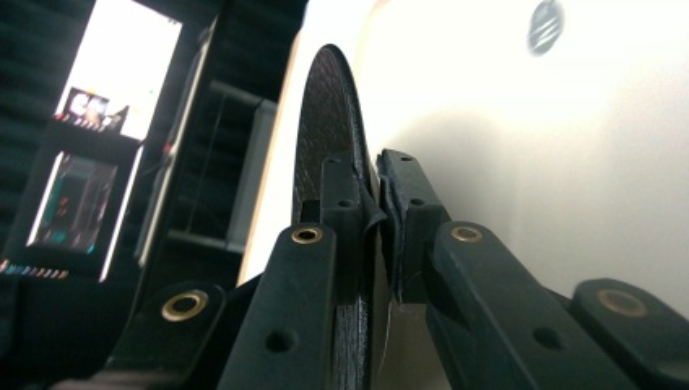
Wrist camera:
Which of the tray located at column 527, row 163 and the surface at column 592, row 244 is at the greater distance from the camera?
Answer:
the tray located at column 527, row 163
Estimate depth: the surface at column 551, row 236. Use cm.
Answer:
14.6 cm
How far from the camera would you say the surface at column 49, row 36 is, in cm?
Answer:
137.4 cm
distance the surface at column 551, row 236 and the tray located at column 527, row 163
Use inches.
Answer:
1.5 in
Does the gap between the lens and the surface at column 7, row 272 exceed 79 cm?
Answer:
yes
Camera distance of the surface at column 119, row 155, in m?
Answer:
1.499 m
